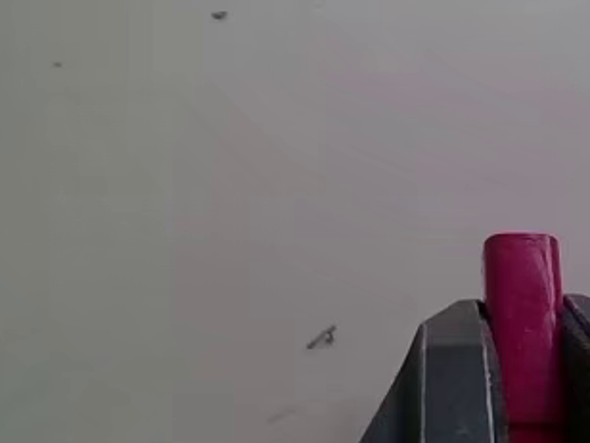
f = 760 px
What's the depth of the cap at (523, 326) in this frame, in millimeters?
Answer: roughly 89 mm
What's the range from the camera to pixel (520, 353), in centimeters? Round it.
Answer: roughly 9 cm
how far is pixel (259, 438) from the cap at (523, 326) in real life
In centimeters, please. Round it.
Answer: roughly 4 cm
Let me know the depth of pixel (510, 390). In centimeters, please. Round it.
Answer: roughly 9 cm
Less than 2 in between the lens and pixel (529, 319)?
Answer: no
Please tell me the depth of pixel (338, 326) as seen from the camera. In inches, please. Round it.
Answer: roughly 5 in
